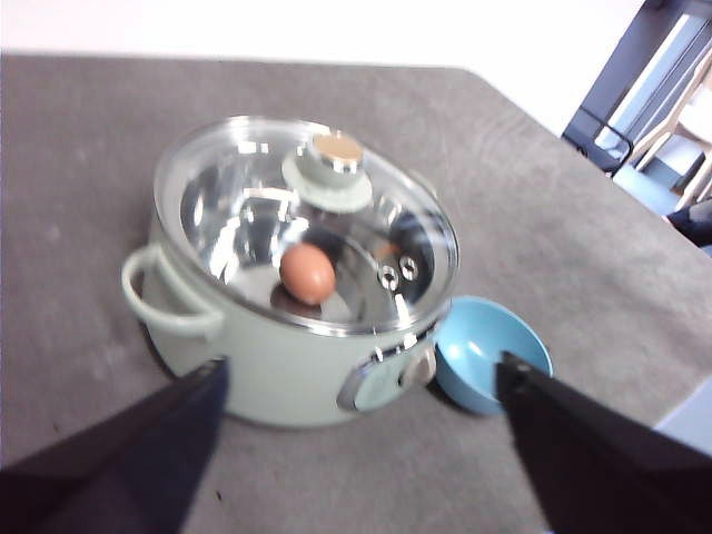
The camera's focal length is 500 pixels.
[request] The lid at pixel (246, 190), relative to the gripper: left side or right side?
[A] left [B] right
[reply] A
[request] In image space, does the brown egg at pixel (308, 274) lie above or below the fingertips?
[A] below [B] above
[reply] B
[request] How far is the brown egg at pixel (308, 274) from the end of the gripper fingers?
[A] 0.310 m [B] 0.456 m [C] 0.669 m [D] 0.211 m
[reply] A
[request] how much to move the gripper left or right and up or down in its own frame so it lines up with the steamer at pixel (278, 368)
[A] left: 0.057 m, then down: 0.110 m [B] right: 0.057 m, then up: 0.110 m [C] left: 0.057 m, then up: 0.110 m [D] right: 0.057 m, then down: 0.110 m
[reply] A
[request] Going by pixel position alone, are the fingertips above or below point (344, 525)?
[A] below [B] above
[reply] B
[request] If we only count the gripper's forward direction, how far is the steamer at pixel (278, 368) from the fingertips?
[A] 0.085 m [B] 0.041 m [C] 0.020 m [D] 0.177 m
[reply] D
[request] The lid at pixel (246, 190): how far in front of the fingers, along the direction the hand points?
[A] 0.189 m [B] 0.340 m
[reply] B
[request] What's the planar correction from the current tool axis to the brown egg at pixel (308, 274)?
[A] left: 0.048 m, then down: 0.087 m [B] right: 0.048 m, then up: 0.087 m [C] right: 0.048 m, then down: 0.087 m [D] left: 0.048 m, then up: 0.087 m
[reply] A
